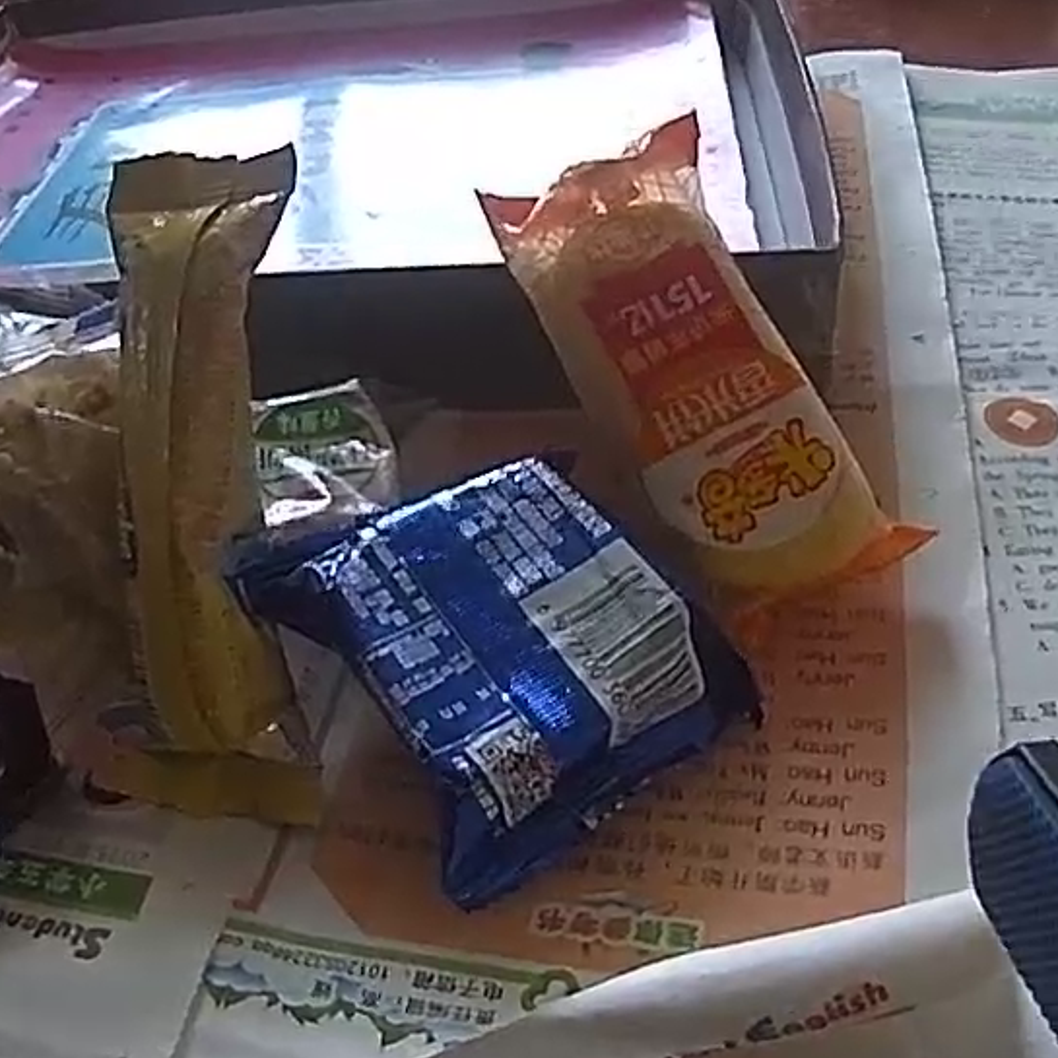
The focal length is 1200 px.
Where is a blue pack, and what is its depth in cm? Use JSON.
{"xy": [495, 612], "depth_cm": 19.1}
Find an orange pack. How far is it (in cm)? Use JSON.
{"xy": [678, 365], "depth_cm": 21.3}
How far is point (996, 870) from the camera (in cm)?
10.2
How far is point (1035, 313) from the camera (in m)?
0.285
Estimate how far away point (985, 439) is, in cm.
24.9
